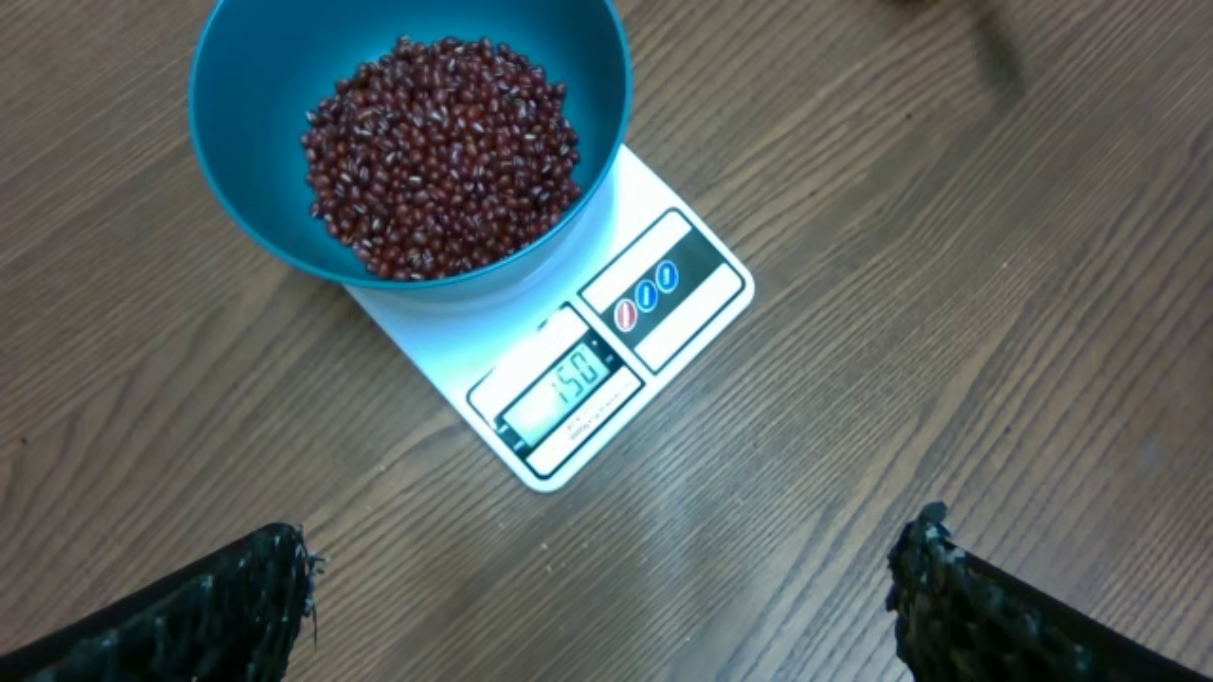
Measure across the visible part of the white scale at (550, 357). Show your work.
Actual size ≈ 15.2 cm
Edges: (444, 397), (671, 190)
Size in pixels = √((671 − 444)² + (397 − 190)²) = 307 px
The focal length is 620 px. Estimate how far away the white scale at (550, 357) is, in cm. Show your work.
Depth = focal length × actual size / size in pixels = 620 × 15.2 / 307 = 30.7 cm
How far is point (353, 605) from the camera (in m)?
0.288
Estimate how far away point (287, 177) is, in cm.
27.2
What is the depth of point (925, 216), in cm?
33.9
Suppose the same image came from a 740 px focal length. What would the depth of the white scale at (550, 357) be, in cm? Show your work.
Depth = focal length × actual size / size in pixels = 740 × 15.2 / 307 = 36.6 cm
